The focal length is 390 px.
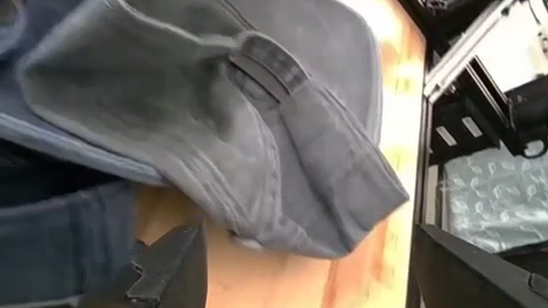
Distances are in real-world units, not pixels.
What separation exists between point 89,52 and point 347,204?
0.160 metres

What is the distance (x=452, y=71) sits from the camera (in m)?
0.482

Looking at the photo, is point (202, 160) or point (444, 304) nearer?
point (444, 304)

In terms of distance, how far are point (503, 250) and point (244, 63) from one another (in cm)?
226.3

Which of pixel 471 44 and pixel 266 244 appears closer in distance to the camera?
pixel 266 244

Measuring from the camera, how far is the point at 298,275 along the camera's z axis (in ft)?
0.830

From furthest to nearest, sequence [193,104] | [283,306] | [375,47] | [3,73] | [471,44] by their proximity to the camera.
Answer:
[471,44] > [375,47] > [283,306] > [193,104] > [3,73]

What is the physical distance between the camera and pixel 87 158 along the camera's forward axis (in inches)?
5.43

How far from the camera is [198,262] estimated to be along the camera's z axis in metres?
0.092

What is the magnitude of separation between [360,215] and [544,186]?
2.256 metres

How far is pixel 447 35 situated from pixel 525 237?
6.286 ft

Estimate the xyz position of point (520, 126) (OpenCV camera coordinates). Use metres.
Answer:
(0.410, -0.047, 0.620)

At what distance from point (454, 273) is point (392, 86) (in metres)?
0.374

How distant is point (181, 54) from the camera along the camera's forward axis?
6.44 inches

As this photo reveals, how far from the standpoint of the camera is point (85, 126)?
15.0 cm

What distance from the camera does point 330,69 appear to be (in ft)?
0.912

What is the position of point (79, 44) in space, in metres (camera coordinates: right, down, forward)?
(-0.064, -0.036, 0.136)

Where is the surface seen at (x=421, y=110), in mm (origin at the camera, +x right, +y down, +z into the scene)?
(177, -52, 458)

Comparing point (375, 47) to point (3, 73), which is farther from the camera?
point (375, 47)

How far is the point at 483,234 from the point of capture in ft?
7.093

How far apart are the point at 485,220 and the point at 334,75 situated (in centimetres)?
230.0

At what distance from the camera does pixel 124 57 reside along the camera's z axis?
0.149 metres

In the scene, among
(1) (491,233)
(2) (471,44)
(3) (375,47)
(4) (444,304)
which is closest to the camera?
(4) (444,304)
